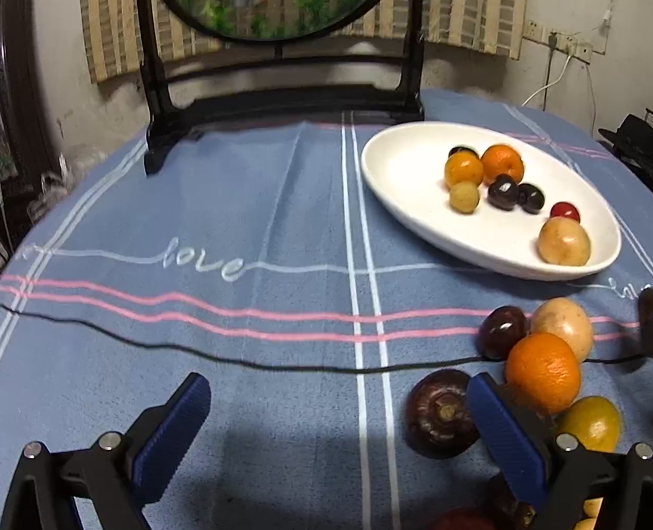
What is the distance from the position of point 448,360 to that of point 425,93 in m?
0.523

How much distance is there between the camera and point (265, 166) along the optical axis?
12.48 inches

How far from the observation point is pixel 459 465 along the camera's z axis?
0.121m

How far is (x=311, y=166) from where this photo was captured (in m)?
0.316

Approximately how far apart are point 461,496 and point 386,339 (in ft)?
0.317

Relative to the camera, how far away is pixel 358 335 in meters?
0.177

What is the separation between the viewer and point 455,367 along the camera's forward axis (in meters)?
0.158

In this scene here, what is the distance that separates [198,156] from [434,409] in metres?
0.369

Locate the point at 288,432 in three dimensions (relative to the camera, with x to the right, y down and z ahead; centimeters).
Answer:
(-1.9, 8.0, 13.7)

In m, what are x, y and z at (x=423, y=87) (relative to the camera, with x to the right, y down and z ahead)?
(0.322, -0.614, 0.932)

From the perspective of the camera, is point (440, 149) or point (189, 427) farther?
point (440, 149)

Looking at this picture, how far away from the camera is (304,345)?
6.78 inches

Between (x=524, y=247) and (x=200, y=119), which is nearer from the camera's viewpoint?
(x=524, y=247)

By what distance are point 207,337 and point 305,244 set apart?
9.8cm

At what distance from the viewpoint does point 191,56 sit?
84.8 centimetres

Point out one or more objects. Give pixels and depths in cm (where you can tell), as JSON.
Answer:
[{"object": "thin black cable", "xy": [190, 351]}, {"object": "black stand", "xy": [281, 96], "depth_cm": 37.6}, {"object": "white oval plate", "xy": [405, 183], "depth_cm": 28.1}, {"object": "blue striped tablecloth", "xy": [234, 215], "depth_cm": 25.9}, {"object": "tan fruit", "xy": [563, 324], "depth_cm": 14.5}]

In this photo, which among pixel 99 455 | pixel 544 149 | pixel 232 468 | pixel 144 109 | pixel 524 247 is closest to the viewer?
pixel 99 455

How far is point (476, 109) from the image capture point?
1.481 ft
